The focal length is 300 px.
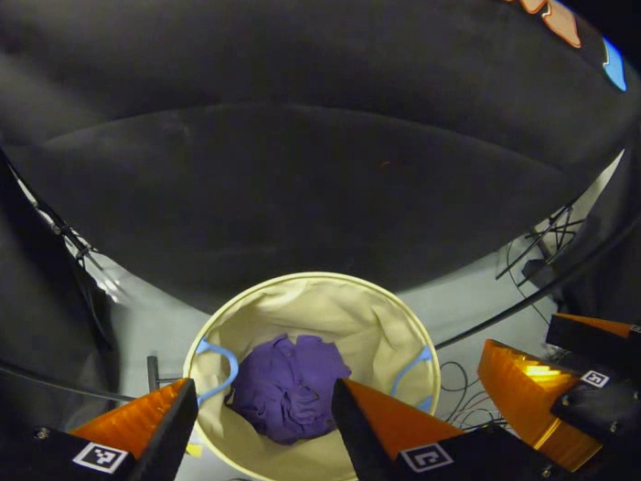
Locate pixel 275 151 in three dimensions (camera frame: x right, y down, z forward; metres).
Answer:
(-0.059, -0.143, 0.389)

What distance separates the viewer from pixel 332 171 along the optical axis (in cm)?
43.6

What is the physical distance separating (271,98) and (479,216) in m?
0.480

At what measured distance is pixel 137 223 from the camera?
1.395 feet

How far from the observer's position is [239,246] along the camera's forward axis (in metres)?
0.528

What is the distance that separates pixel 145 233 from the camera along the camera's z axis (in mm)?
450

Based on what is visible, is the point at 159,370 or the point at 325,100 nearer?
the point at 325,100

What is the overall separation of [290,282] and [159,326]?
1.640 feet

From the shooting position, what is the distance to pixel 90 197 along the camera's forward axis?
1.170ft

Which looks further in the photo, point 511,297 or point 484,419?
point 511,297

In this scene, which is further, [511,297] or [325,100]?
[511,297]

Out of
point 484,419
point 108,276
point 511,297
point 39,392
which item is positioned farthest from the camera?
point 511,297

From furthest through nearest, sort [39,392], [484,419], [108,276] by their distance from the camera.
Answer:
[108,276], [484,419], [39,392]

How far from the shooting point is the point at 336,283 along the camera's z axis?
0.455 meters

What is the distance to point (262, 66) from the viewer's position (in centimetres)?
29.2

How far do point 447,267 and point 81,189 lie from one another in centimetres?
83.1

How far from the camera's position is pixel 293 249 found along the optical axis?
1.858 ft

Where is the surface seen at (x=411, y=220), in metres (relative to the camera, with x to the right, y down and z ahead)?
(0.180, -0.045, 0.557)

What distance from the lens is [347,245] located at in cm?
58.6

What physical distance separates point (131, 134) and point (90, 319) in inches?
19.71

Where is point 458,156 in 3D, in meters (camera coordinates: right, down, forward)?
(0.243, -0.164, 0.448)

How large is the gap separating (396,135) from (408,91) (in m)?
0.080

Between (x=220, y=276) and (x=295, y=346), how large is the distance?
0.234 m
